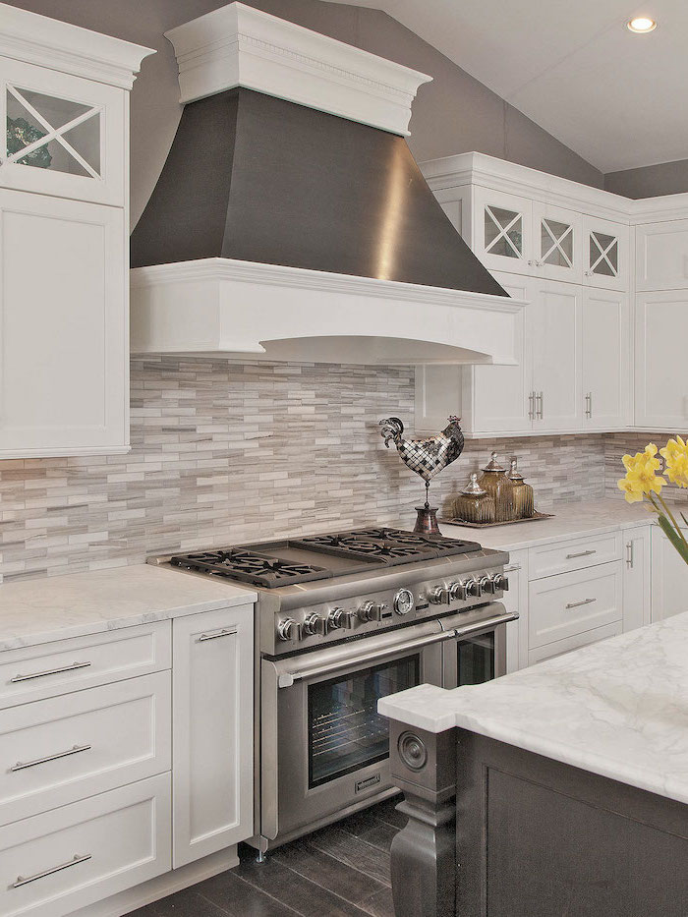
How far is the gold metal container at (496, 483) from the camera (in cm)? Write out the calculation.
Endpoints: (487, 462), (510, 520)
Actual span: about 31.5 cm
Span in the image = sqrt((510 - 487)^2 + (520 - 462)^2) = 62 px
Focal length: about 880 px
Distance from the camera = focal length * actual span / span in the image = 880 * 31.5 / 62 = 447.1 cm
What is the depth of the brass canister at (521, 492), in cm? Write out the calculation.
Endpoints: (517, 458), (525, 518)
Actual span: about 31.3 cm
Span in the image = sqrt((525 - 517)^2 + (518 - 458)^2) = 61 px
Distance from the camera = focal length * actual span / span in the image = 880 * 31.3 / 61 = 451.5 cm
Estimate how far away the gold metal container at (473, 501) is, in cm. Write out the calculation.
Endpoints: (473, 472), (473, 523)
Actual span: about 25.1 cm
Span in the image = 523 - 472 = 51 px
Distance from the camera = focal length * actual span / span in the image = 880 * 25.1 / 51 = 433.1 cm
